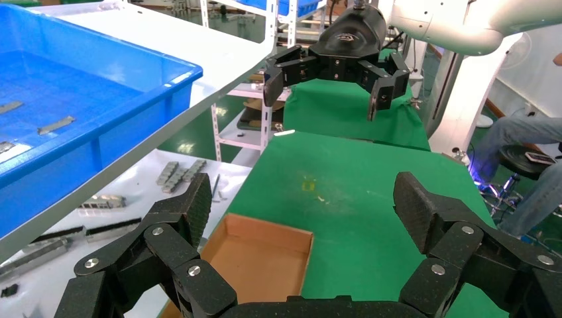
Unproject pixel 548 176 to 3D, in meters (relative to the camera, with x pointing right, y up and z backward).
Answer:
(1.341, -0.070, -1.437)

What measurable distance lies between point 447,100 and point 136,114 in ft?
6.319

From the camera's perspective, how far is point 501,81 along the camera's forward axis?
10.415ft

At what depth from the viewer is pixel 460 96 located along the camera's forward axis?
5.795ft

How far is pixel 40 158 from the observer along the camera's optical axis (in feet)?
0.739

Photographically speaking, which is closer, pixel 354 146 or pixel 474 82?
pixel 354 146

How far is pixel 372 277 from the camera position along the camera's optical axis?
536mm

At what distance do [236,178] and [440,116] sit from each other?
1.530 meters

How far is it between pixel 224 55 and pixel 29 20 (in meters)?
0.361

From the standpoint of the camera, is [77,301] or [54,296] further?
[54,296]

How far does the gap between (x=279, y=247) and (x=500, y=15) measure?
1.827 ft

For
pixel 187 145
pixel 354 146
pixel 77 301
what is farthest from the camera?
pixel 187 145

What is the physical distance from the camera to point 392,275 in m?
0.544

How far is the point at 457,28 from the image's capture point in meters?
0.505

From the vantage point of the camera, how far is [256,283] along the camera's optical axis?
51.0 centimetres

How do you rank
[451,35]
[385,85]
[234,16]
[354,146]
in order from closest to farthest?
1. [385,85]
2. [451,35]
3. [354,146]
4. [234,16]

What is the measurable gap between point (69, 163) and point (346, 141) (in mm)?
803

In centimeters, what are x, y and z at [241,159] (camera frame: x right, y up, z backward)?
(-28.8, 2.4, -208.1)

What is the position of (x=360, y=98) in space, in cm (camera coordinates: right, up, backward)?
(37.1, 30.2, -135.1)

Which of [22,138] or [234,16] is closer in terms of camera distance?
[22,138]

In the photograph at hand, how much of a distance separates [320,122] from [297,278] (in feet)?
3.421

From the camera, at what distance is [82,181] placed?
0.942 ft

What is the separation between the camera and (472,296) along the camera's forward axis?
0.520 m
